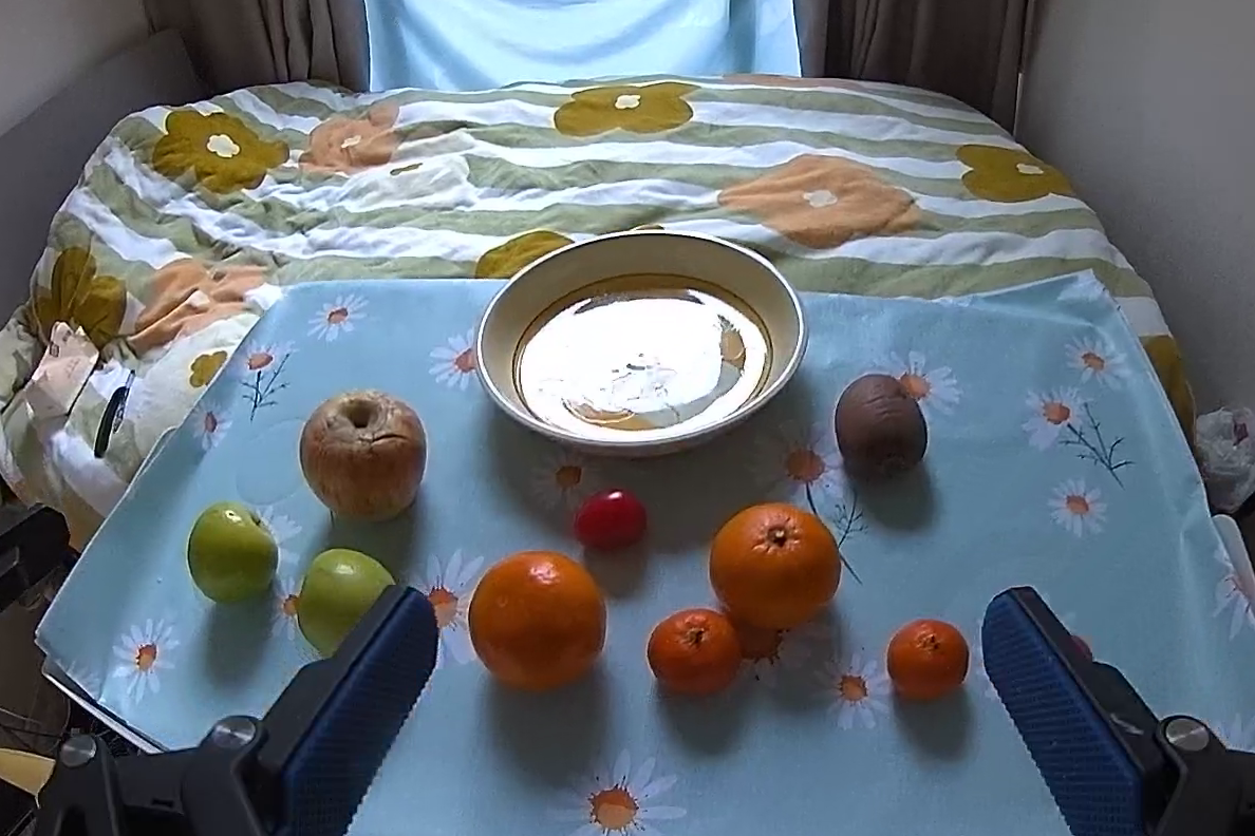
Would a robot that believes the brown kiwi is further left than the red cherry tomato seen at (612, 519) in this view be mistaken?
yes
If the photo were rotated 180 degrees, which side of the wrinkled tan apple would the red cherry tomato seen at (612, 519) be on, left or right?
left
If one sentence says the brown kiwi is not left of centre and another says the brown kiwi is not right of centre, which sentence is correct, the first or the second?
the first
Suppose the picture is shown in a mirror. Does the wrinkled tan apple then appear on the left?
no
